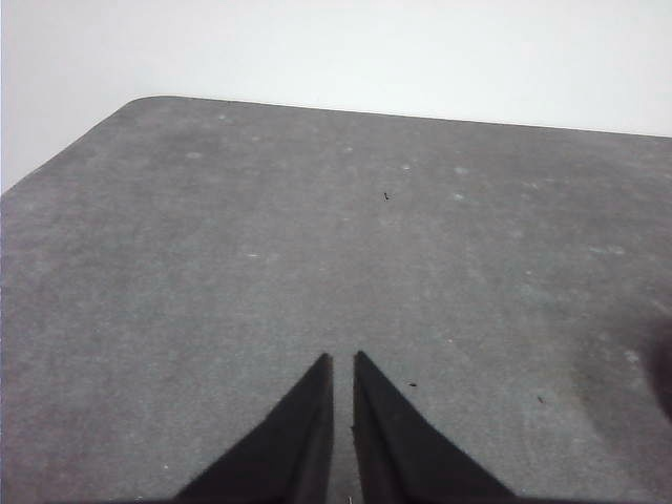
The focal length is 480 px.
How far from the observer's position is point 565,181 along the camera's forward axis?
552 mm

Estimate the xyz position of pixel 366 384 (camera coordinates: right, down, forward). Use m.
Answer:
(0.005, 0.028, 0.102)

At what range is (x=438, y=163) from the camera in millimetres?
568

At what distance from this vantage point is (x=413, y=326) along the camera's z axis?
31.7 centimetres

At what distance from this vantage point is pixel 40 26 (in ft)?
2.09

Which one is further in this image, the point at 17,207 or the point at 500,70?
the point at 500,70

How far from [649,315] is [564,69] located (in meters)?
0.46

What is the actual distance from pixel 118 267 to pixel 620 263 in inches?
15.85

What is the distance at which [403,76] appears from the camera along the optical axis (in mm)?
680

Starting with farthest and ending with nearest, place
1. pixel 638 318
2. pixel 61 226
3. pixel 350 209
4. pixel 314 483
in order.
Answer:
pixel 350 209
pixel 61 226
pixel 638 318
pixel 314 483

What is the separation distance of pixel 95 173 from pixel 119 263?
0.17m

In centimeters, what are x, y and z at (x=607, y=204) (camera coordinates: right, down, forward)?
(27.9, -5.1, 50.7)

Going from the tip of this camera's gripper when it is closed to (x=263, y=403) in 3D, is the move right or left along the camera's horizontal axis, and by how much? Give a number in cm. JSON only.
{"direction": "left", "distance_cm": 4.4}

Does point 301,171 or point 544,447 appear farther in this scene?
point 301,171

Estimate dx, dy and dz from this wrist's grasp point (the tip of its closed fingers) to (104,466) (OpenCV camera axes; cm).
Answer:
(-11.0, 6.8, 9.5)

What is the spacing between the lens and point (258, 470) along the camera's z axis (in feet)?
0.24

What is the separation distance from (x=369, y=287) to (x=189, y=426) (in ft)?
0.52

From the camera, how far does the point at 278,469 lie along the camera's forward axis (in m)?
0.07

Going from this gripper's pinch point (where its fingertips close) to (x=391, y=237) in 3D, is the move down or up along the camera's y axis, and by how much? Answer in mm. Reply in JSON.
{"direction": "up", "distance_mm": 42}

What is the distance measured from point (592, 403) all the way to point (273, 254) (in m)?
0.24

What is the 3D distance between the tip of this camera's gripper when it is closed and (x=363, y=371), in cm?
1.4

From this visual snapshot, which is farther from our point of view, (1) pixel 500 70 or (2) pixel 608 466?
(1) pixel 500 70

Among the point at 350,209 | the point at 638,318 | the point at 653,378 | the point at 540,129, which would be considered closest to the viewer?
the point at 653,378

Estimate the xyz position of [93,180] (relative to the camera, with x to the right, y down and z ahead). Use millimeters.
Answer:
(-239, -69, 459)

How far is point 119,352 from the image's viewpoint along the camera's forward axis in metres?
0.28

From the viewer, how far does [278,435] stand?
0.273ft

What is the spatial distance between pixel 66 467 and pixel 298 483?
19.1cm
